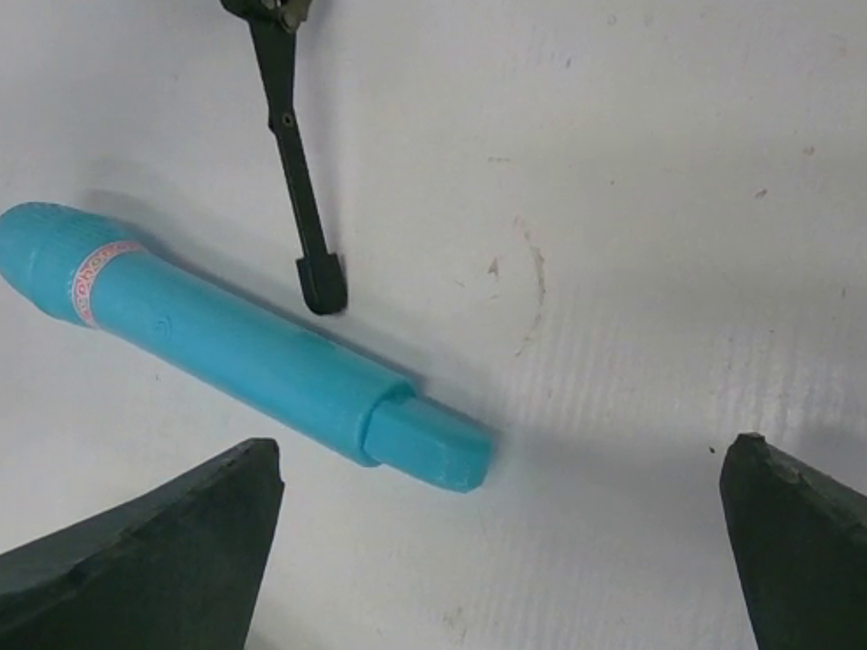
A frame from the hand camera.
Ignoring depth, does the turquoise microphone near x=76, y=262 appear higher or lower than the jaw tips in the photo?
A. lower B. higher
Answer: B. higher
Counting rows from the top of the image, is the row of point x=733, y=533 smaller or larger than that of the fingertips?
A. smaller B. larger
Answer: B. larger
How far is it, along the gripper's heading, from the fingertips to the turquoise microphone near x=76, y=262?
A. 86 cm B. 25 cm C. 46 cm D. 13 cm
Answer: D. 13 cm
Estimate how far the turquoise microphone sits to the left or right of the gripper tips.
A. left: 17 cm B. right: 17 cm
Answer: A. left: 17 cm
